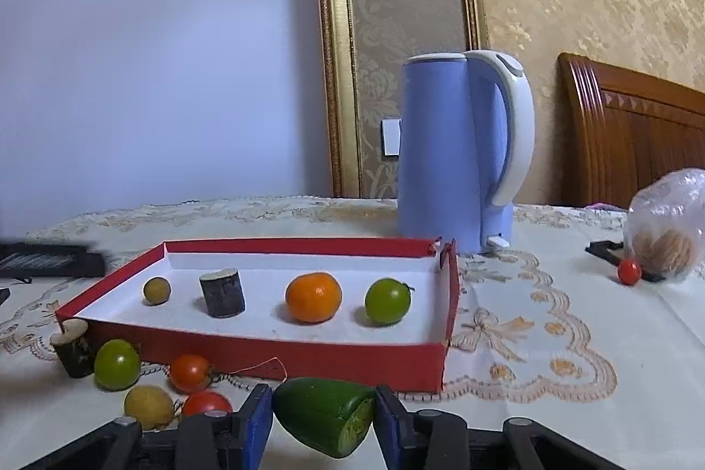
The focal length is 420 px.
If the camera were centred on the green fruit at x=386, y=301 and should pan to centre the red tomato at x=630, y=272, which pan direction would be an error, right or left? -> left
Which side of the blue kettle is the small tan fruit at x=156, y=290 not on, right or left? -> right
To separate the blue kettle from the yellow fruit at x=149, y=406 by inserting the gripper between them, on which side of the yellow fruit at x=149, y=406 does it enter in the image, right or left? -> right
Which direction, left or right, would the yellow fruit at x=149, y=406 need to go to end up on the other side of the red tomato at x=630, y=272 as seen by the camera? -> right
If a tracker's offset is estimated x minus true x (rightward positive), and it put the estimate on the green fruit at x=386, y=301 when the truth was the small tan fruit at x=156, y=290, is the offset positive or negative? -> positive
